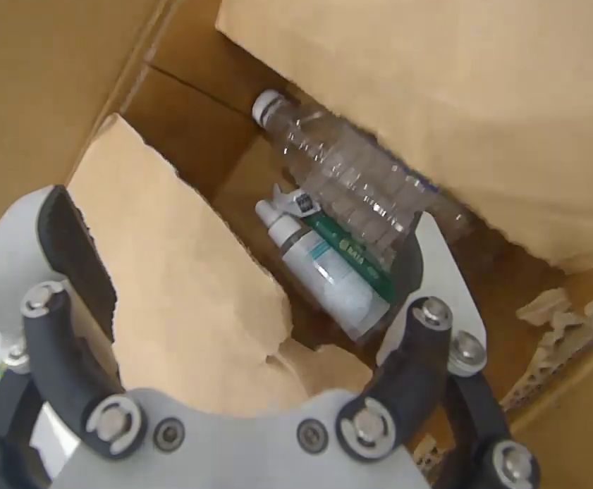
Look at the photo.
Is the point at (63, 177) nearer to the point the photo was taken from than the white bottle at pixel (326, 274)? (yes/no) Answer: yes
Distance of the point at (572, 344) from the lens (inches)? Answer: The camera is 4.8 in from the point at (572, 344).
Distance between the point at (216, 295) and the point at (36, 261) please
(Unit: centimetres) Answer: roughly 9.2 cm
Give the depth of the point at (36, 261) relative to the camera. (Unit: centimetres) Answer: I'd estimate 7.2 cm.
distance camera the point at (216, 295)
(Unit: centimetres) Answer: Around 15.8 cm.
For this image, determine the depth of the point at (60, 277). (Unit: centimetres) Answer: It's about 7.6 cm away.
